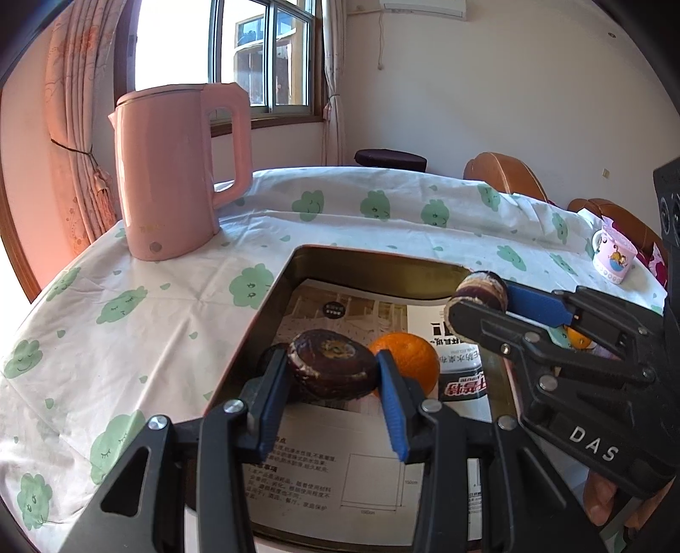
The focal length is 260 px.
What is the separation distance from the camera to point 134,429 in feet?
0.379

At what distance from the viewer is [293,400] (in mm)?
150

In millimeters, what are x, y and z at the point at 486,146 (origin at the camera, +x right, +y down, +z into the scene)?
(1430, -1340, 1822)

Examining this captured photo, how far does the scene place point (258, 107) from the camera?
1.325 meters

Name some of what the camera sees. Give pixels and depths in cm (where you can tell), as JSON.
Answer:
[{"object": "printed paper", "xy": [366, 468], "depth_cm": 11.7}, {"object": "patterned mug", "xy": [614, 255]}, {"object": "metal tray", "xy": [272, 298], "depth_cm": 16.7}]

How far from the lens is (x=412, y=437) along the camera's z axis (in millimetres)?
68

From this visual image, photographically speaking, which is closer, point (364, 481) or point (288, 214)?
point (364, 481)

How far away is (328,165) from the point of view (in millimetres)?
2186

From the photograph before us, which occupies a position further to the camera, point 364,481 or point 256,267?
point 256,267

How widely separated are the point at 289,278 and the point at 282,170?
26.6cm

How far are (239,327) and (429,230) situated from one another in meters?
0.283

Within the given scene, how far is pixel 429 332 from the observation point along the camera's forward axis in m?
0.196

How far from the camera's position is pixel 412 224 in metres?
0.355

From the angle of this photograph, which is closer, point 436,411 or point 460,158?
point 436,411

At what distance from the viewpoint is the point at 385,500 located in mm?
101

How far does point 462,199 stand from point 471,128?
2.221 metres

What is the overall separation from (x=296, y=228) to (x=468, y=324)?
25.9 centimetres

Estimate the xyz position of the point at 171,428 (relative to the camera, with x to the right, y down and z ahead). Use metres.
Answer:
(-0.052, 0.045, 0.064)
